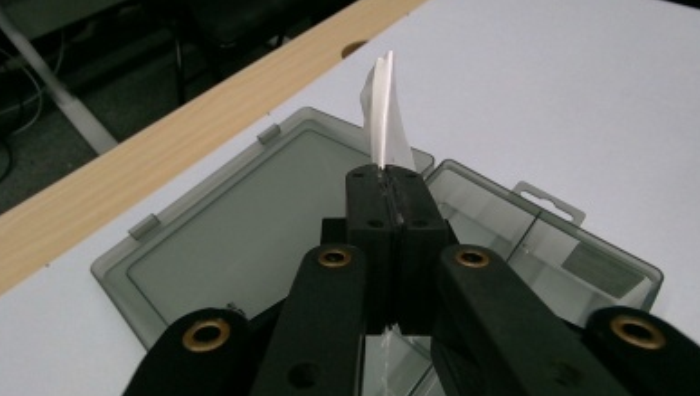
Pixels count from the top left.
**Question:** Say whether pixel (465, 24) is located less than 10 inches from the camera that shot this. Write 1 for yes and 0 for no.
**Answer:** 0

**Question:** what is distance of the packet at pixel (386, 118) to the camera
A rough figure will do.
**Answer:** 5 inches

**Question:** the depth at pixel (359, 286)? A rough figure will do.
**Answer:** 3 inches

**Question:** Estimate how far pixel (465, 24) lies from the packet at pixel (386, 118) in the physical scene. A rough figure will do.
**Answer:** 13 inches

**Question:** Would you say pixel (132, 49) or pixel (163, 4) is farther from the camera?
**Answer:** Pixel (132, 49)

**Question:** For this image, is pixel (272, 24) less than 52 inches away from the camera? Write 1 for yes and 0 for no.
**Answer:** 1

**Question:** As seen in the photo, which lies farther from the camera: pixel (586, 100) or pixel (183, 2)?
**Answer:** Pixel (183, 2)

